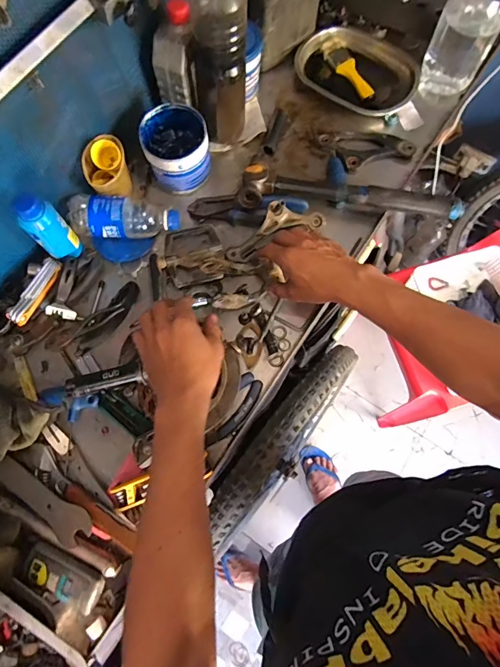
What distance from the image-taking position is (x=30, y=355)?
0.603 metres

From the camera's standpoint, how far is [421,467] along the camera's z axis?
134.3 cm

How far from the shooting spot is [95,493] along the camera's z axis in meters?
0.544

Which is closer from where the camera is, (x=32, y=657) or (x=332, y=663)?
(x=332, y=663)

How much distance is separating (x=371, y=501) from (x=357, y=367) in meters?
0.977

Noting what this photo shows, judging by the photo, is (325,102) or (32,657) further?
(325,102)

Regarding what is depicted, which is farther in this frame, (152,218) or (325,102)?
(325,102)

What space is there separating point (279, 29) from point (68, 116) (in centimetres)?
38.4

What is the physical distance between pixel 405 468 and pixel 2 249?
1295 millimetres

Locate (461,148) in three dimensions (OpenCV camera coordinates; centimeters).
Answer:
(67.4, -59.0, 128.0)

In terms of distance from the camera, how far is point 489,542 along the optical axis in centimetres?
28.5

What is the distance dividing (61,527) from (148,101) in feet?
2.109

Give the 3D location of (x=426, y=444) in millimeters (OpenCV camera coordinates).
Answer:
(590, 372, 1343)

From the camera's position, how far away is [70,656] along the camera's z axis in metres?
0.426

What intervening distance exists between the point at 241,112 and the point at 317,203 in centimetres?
19.4

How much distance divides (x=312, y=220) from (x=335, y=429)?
91.8 cm

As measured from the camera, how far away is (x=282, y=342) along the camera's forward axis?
602 mm

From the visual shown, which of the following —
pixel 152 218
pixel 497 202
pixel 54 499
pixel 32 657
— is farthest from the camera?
pixel 497 202

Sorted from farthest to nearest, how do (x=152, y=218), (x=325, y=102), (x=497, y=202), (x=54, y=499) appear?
1. (x=497, y=202)
2. (x=325, y=102)
3. (x=152, y=218)
4. (x=54, y=499)

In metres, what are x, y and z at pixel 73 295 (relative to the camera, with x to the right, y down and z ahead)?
(-0.270, -0.058, 0.614)

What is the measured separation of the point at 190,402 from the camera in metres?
0.419

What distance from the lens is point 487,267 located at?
3.442ft

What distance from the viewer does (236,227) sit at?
26.00 inches
